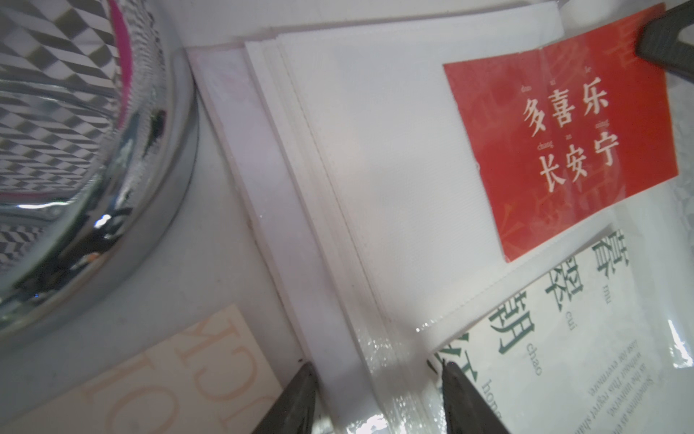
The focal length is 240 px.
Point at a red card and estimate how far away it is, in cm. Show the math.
Location: (565, 112)
Edges: (555, 43), (602, 208)
Size in pixels = √((602 - 555)² + (208 - 43)²) = 172 px
True size ≈ 10.4 cm
Distance = focal length · true size / size in pixels = 240 · 10.4 / 172 = 14.5 cm
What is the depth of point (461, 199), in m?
0.124
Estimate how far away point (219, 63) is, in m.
0.095
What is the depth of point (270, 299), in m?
0.101
